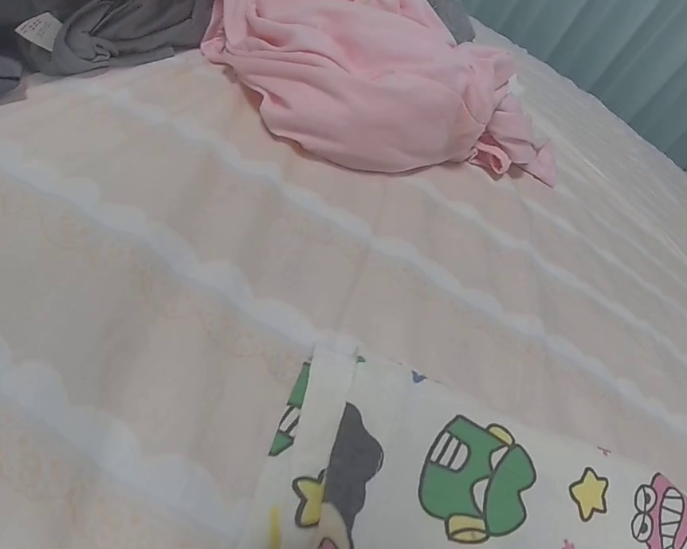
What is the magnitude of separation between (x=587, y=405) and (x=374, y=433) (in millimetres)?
137

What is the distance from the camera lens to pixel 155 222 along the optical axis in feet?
0.604

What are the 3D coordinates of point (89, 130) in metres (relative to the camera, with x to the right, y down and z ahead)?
(-0.139, -0.083, 0.216)

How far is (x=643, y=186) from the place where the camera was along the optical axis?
584 mm

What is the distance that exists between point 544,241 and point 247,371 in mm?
246

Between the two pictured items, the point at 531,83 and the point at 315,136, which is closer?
the point at 315,136

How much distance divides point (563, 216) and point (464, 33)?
0.210 m

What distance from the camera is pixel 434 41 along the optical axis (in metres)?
0.259

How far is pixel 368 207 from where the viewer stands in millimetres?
244

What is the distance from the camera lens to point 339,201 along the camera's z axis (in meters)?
0.239

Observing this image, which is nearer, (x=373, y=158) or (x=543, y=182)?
(x=373, y=158)

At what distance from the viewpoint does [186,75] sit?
0.942 ft

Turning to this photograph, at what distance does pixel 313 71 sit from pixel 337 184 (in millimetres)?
68

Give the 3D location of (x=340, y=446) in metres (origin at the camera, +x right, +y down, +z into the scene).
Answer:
(-0.002, 0.055, 0.127)

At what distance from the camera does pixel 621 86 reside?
1226mm

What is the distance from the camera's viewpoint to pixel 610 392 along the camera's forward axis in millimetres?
205

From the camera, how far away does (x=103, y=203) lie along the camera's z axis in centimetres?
18.2

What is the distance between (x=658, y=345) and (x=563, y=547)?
0.723ft

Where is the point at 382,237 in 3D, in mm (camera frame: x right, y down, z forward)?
(21, -21, 229)

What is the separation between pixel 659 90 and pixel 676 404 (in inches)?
58.92

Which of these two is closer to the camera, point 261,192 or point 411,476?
point 411,476

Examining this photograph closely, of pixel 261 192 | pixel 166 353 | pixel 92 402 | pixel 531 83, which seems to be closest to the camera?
pixel 92 402

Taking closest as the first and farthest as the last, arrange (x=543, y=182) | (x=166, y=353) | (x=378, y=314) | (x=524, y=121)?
(x=166, y=353), (x=378, y=314), (x=524, y=121), (x=543, y=182)
